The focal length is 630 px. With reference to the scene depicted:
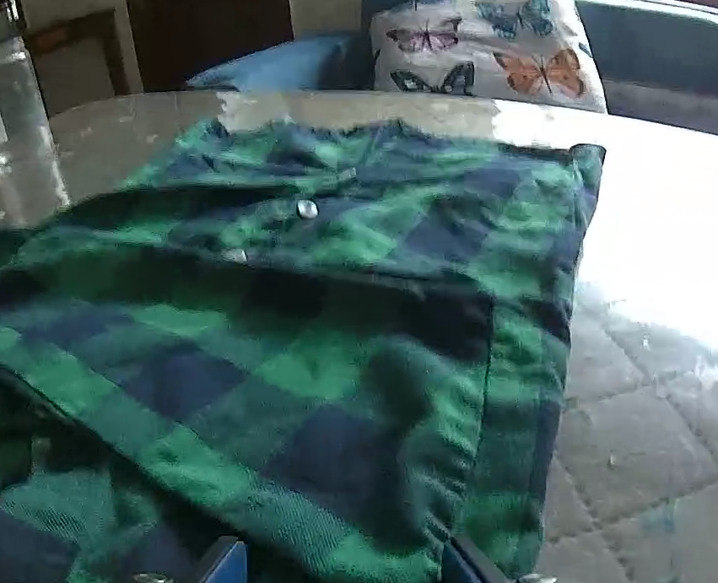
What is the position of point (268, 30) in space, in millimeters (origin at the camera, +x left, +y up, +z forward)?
(372, 1130, 2517)

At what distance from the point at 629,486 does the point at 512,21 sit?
1652 millimetres

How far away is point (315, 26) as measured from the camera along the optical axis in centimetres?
222.7

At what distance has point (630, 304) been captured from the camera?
27.9 cm

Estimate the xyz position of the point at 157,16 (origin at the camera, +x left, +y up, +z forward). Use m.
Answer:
(0.925, 1.337, 2.676)

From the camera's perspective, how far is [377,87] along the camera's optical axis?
167.6cm

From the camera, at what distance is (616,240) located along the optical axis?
1.104ft

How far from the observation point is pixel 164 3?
8.785ft

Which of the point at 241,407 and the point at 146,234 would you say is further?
the point at 146,234

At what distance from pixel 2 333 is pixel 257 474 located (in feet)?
0.573

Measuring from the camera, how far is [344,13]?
2.150 meters

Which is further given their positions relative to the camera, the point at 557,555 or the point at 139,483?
the point at 139,483

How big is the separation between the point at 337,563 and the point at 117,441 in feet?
0.312

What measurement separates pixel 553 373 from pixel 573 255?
0.110 metres

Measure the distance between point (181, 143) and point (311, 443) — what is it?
0.385 metres

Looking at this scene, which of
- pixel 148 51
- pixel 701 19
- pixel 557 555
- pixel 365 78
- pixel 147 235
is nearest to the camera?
pixel 557 555

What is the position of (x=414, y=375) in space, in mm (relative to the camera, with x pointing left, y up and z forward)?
(-20, -30, 223)

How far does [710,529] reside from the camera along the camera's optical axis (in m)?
0.167

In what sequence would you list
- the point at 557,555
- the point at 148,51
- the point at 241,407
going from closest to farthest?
the point at 557,555, the point at 241,407, the point at 148,51

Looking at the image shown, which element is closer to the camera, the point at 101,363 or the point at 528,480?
the point at 528,480

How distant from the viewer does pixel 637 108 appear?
167.2cm

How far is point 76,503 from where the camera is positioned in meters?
0.188

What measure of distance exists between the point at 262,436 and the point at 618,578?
12.7cm
